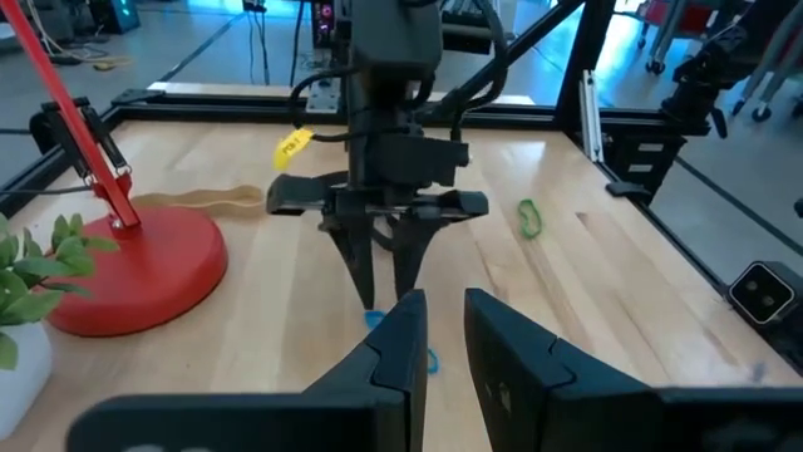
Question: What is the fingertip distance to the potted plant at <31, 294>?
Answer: About 9.1 inches

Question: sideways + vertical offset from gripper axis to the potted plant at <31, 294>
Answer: 8.1 inches to the left, 1.9 inches down

